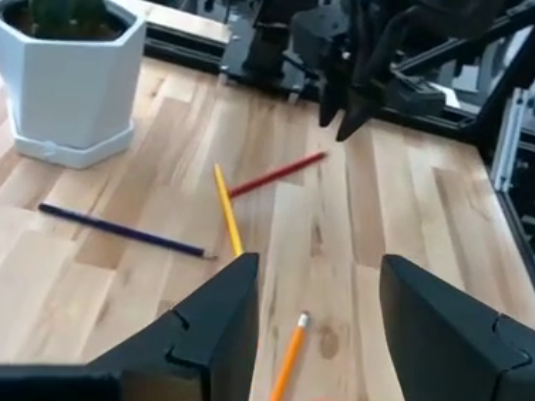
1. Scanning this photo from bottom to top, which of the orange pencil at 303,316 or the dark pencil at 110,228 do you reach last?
The dark pencil.
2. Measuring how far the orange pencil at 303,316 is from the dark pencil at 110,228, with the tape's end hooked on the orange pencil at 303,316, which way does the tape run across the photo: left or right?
Left.
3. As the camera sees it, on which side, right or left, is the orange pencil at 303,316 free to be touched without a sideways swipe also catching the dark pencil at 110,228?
Right.
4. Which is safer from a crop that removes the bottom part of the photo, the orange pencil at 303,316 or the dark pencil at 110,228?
The dark pencil.
